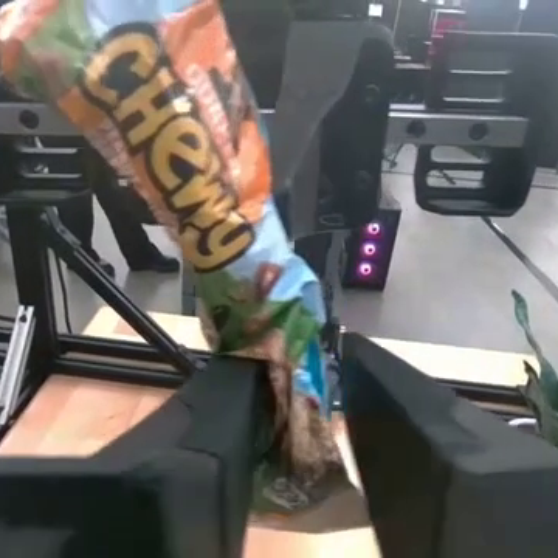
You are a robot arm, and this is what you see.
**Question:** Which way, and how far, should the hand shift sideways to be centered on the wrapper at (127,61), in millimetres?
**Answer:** left by 30 millimetres

